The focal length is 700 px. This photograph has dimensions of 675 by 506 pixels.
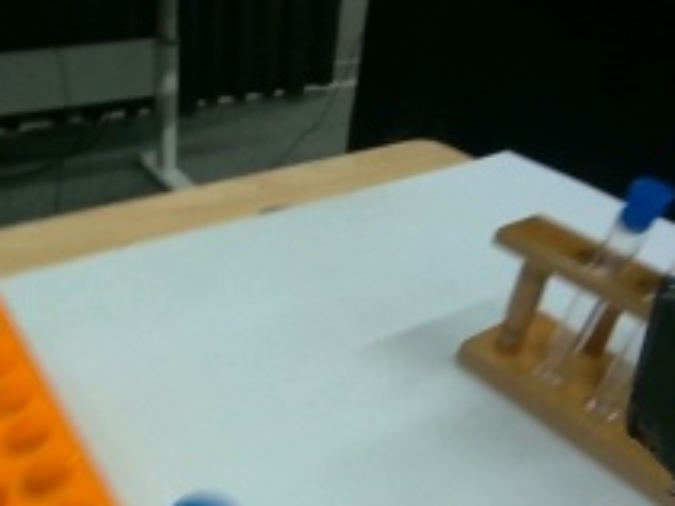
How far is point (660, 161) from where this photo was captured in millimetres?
1143

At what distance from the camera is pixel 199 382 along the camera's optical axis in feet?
1.152

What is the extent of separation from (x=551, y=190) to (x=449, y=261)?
0.177 meters

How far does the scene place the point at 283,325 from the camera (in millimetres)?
406

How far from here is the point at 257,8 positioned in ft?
8.045

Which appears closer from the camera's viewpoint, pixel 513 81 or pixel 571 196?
pixel 571 196

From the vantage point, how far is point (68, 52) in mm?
1656

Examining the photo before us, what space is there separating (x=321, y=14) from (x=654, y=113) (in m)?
1.759

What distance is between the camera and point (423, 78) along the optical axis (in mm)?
1522

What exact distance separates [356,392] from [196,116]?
2207 mm

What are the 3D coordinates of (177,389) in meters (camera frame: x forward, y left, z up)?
(0.345, 0.082, -0.069)

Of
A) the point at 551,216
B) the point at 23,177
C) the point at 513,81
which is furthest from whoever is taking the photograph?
the point at 23,177

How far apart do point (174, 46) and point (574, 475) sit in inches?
65.28

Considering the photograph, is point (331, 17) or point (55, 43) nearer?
point (55, 43)

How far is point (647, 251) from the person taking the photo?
1.805 feet

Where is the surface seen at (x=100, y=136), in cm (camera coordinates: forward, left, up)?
(219.2, 77.2, 38.2)

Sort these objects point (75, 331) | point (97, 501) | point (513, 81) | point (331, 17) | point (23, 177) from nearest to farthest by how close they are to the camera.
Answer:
point (97, 501), point (75, 331), point (513, 81), point (23, 177), point (331, 17)

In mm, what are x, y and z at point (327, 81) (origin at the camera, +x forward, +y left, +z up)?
(2845, 49, 687)

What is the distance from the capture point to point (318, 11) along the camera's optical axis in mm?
2640

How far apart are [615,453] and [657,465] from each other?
0.056ft

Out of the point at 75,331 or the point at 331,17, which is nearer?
the point at 75,331

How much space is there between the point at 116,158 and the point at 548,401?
1.912 meters

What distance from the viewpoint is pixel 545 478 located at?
1.093 feet
